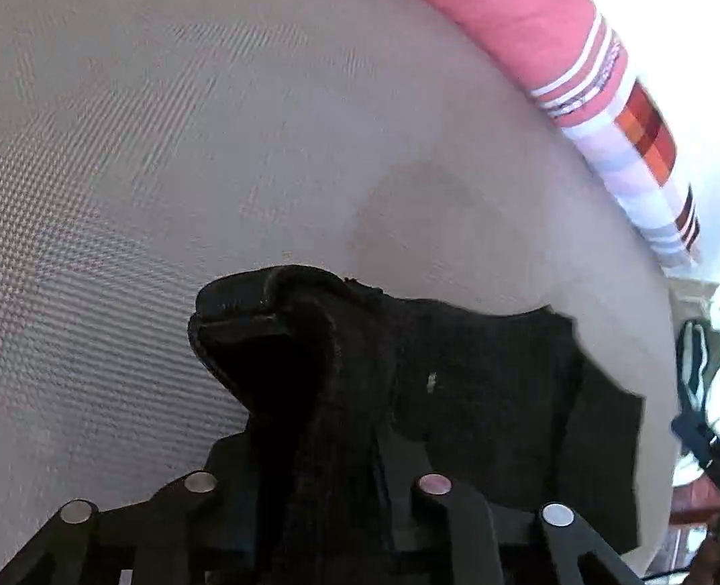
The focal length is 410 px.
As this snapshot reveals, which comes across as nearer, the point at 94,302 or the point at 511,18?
the point at 94,302

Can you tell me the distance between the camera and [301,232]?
210mm

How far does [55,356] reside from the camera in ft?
0.418

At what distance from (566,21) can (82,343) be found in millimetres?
531

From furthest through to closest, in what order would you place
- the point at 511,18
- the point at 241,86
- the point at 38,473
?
the point at 511,18, the point at 241,86, the point at 38,473

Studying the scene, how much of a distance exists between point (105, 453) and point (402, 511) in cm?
12.4

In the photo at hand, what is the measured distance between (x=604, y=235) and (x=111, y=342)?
580 millimetres

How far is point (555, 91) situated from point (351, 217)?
14.84 inches

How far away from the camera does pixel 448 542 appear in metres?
0.065

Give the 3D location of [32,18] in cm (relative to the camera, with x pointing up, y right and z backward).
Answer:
(15.6, -17.5, -13.5)

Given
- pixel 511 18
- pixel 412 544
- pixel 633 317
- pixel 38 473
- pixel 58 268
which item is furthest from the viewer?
pixel 633 317

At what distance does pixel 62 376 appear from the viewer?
0.128 m

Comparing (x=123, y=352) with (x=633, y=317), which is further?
(x=633, y=317)

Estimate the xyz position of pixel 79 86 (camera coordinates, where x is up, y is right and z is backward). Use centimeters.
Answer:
(10.4, -13.5, -15.0)

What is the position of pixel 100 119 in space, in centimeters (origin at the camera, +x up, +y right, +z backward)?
(8.4, -12.1, -15.6)

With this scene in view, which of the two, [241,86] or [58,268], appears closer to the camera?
[58,268]

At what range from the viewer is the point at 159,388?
0.151 metres

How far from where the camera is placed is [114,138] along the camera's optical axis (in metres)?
0.159

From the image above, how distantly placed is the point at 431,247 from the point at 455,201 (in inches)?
2.13

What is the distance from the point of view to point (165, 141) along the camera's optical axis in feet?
0.572

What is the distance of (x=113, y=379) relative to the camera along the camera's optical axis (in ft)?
0.461

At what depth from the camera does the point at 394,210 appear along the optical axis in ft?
0.831

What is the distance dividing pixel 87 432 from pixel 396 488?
0.124m
